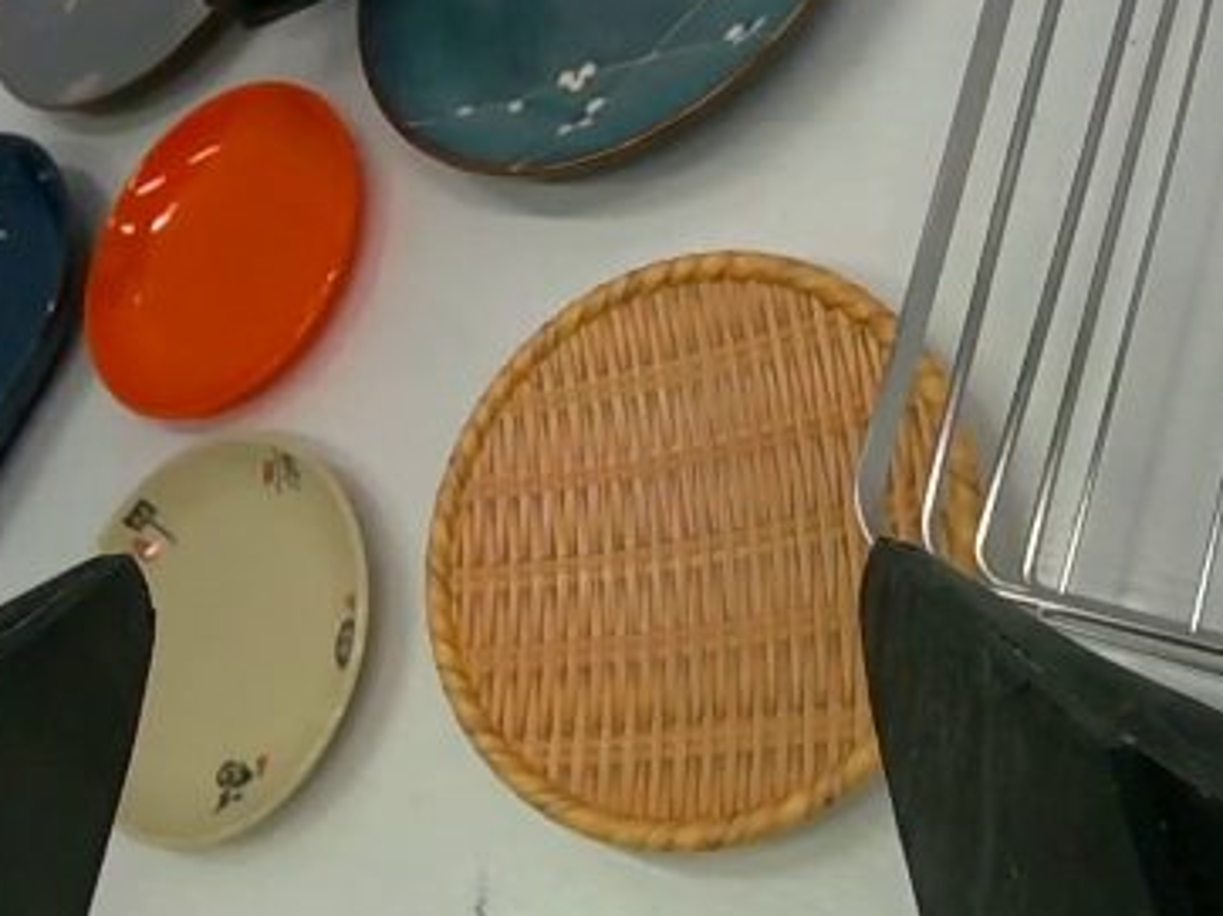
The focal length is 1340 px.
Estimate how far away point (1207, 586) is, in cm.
33.0
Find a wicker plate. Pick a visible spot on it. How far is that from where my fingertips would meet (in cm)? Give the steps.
Where the fingertips would meet: at (503, 575), depth ≈ 14.9 cm
Wicker plate: at (687, 545), depth ≈ 40.0 cm
Forward = object depth - fingertip depth = 40.0 - 14.9 = 25.1 cm
Right of the fingertips ≈ 4.6 cm
Down from the fingertips ≈ 2.4 cm
Straight-line distance = √(forward² + right² + down²) = √(25.1² + 4.6² + 2.4²) = 25.6 cm
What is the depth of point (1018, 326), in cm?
37.7
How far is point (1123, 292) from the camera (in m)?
0.364
